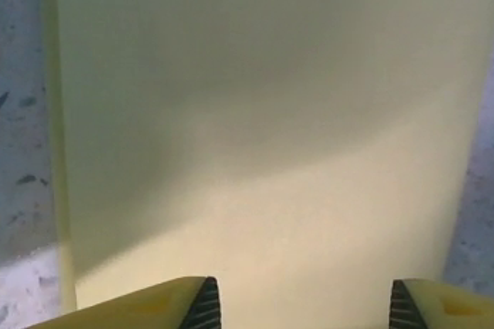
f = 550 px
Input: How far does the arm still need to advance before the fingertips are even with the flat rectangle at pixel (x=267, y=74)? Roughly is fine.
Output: 33 mm forward.
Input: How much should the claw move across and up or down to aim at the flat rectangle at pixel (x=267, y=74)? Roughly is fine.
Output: Move 8 mm left and 28 mm up to align with the flat rectangle at pixel (x=267, y=74).
